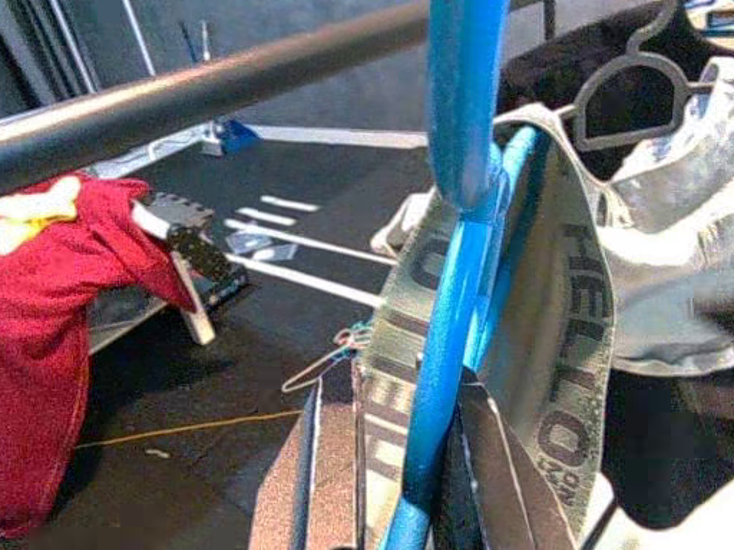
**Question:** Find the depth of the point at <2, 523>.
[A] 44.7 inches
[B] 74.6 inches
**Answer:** [A]

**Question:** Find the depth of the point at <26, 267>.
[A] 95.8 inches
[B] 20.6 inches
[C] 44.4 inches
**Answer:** [C]

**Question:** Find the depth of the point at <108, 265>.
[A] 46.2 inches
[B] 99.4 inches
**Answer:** [A]

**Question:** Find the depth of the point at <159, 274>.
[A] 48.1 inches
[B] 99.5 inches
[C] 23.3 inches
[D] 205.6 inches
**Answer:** [A]

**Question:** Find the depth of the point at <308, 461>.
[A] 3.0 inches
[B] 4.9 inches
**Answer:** [A]

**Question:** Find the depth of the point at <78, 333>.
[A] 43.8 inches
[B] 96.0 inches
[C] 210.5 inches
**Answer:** [A]

